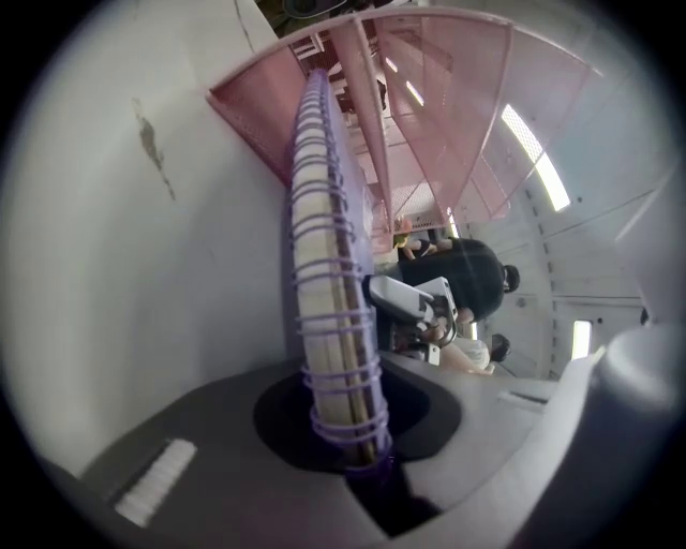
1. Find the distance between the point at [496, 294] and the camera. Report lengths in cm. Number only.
72.9
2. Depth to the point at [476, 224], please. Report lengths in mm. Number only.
2773
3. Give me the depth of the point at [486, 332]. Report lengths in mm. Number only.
2869
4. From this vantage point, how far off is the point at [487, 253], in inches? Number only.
32.6
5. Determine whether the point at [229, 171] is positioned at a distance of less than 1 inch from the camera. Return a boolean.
False
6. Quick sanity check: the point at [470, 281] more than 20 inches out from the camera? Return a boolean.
True
